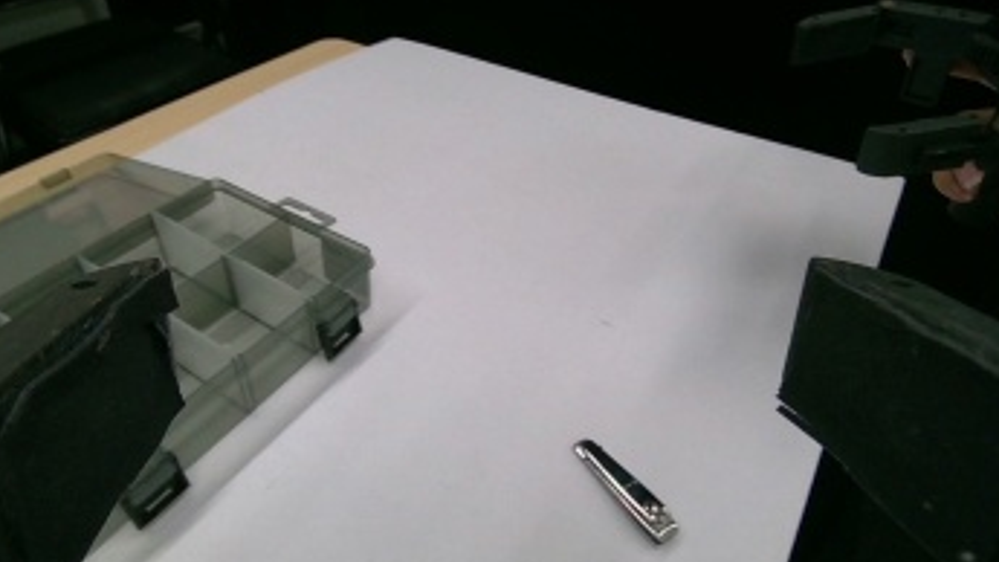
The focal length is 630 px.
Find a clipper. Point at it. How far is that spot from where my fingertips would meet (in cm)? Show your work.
Where the fingertips would meet: at (496, 292), depth ≈ 11.2 cm
Clipper: at (626, 491), depth ≈ 27.6 cm
Ahead = object depth − fingertip depth = 27.6 − 11.2 = 16.4 cm
Right of the fingertips ≈ 7.2 cm
Down from the fingertips ≈ 9.0 cm
Straight-line distance = √(ahead² + right² + down²) = √(16.4² + 7.2² + 9.0²) = 20.0 cm
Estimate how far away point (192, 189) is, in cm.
39.0
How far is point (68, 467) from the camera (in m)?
0.068
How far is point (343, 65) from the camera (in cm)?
63.5
